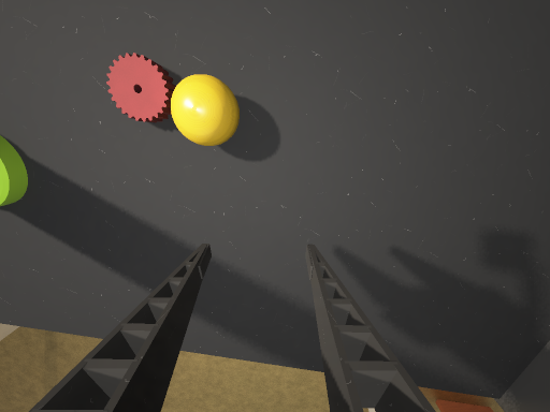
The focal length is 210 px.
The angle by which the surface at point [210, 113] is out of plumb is 67°.
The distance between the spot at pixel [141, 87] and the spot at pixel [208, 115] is 8 cm.
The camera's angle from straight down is 19°.
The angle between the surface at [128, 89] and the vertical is 89°.
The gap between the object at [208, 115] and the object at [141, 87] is 1 cm.
